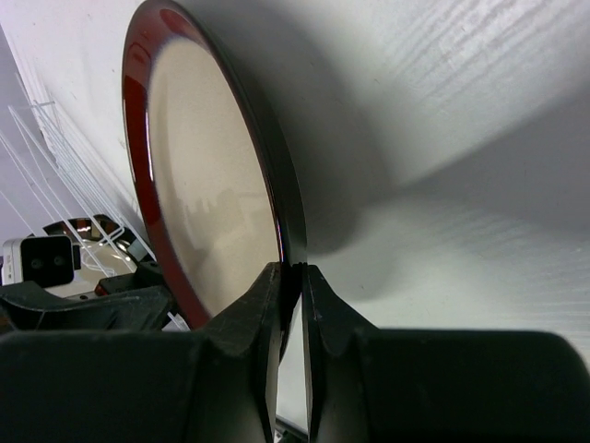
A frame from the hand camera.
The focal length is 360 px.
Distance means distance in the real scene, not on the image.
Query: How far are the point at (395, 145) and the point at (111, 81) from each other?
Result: 27.1cm
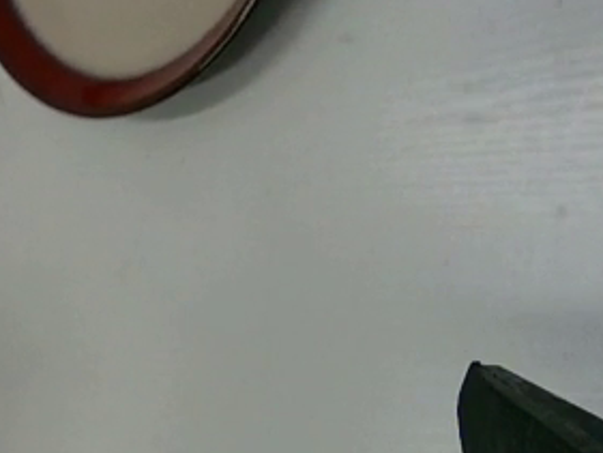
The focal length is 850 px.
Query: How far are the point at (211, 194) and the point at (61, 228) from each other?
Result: 9.4cm
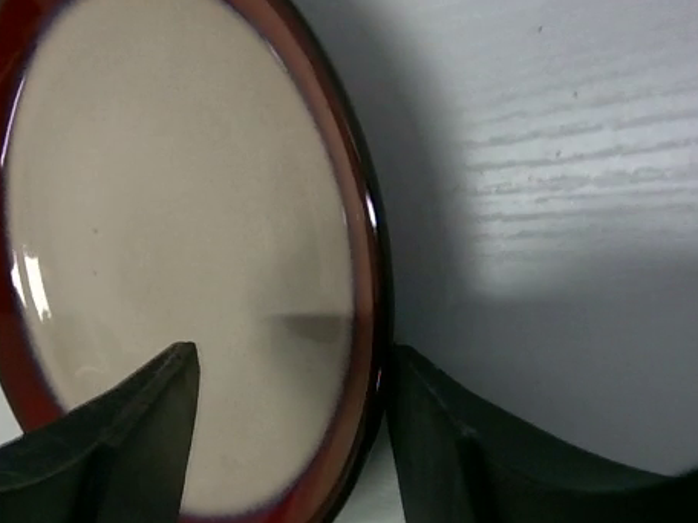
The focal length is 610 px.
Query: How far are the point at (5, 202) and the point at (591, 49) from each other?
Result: 21.9cm
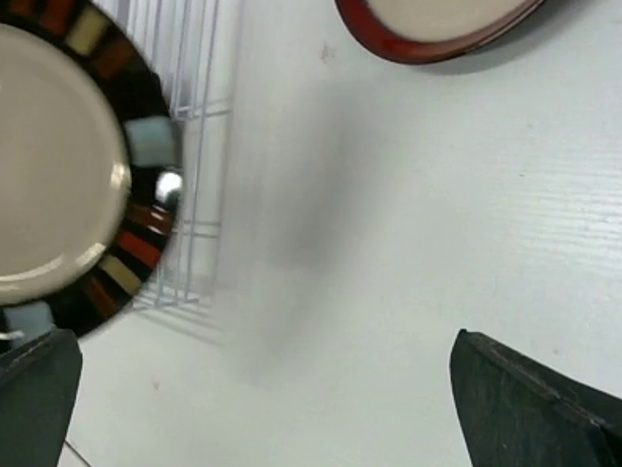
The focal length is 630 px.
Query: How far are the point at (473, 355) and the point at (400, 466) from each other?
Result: 26.4cm
